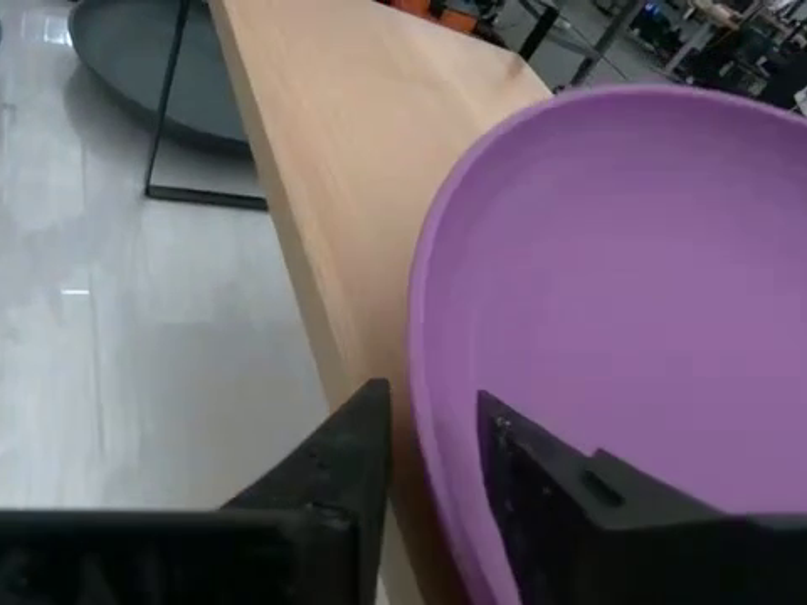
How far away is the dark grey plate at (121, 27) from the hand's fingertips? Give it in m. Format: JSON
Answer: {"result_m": 0.407}
